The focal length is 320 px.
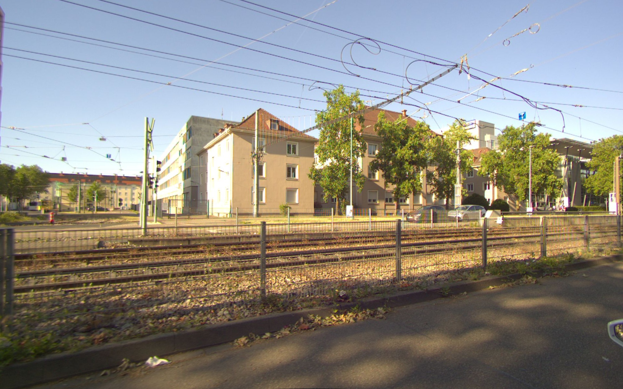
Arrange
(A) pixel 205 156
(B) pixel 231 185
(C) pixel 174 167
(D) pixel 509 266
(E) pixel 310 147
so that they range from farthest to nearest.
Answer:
(C) pixel 174 167 > (A) pixel 205 156 > (E) pixel 310 147 > (B) pixel 231 185 > (D) pixel 509 266

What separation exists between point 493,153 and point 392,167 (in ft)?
103

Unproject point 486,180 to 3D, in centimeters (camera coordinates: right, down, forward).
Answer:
(3629, -341, 6704)

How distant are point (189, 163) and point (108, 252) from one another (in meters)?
55.9

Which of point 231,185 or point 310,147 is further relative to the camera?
point 310,147

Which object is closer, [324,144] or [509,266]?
[509,266]

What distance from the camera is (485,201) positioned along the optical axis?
5685 cm

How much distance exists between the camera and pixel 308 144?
42.8 metres

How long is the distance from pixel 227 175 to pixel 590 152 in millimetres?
88819

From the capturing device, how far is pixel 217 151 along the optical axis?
4355cm

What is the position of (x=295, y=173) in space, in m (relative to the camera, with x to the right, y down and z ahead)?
(-2.46, -2.91, 41.94)

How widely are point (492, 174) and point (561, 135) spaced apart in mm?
28236

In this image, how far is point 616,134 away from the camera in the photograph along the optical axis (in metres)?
72.5

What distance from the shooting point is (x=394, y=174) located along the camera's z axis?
4554cm

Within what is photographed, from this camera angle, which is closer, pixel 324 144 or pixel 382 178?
pixel 324 144

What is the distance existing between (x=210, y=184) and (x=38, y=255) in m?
40.4

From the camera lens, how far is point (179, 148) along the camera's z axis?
73.3 m

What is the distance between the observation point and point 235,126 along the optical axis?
37.2 m

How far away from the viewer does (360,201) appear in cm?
4929

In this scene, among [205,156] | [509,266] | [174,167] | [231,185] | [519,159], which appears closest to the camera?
[509,266]

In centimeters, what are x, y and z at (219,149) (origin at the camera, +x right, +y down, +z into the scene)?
(-1226, -592, 4171)

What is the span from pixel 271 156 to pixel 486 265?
35.4 meters

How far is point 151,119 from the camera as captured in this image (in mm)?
12154
